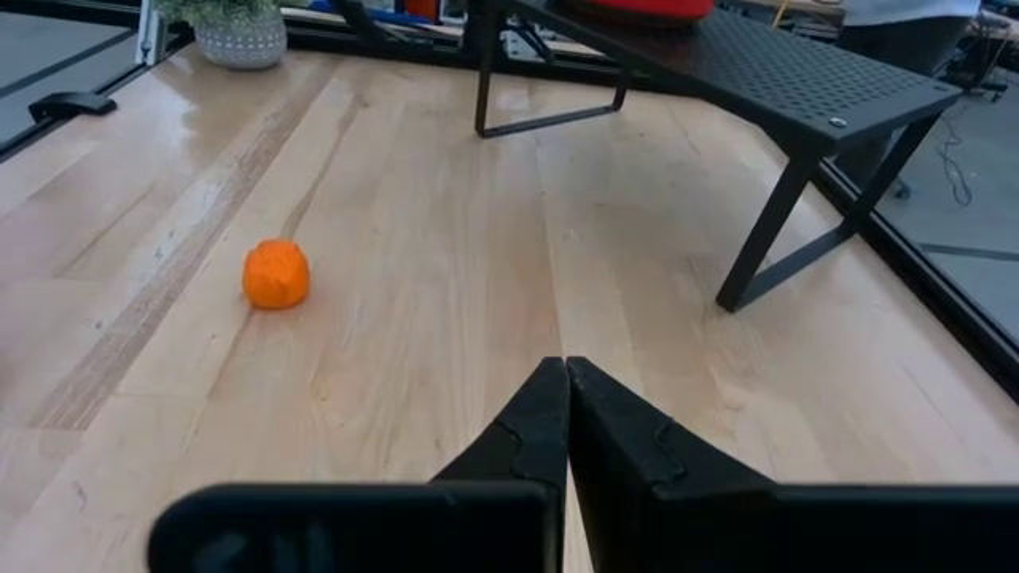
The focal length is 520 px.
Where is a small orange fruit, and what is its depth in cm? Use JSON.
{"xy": [277, 276], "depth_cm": 29.9}
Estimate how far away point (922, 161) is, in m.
3.011
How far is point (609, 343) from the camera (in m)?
0.328
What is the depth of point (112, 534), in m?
0.207
